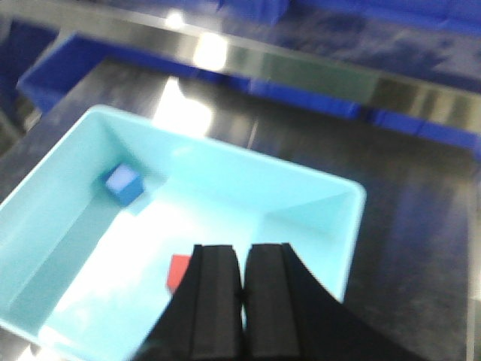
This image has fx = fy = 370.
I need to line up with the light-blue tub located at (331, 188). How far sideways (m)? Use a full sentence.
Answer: The lateral offset of the light-blue tub located at (331, 188) from the gripper fingertips is 0.096m to the right.
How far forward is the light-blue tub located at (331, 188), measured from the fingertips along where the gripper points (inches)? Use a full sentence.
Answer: The fingertips would draw level with the light-blue tub located at (331, 188) after a forward move of 9.7in.
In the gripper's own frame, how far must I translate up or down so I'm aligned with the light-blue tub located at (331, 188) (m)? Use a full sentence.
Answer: The gripper's vertical error to the light-blue tub located at (331, 188), expressed in its own frame, is 0.085m down.
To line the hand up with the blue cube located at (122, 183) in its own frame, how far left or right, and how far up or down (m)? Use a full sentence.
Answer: The alignment correction needed for the blue cube located at (122, 183) in gripper coordinates is 0.140m to the left and 0.111m down.
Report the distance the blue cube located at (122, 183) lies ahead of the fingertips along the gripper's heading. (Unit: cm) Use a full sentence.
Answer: Along the tool axis, the blue cube located at (122, 183) sits beyond the tool tip by 32.0cm.
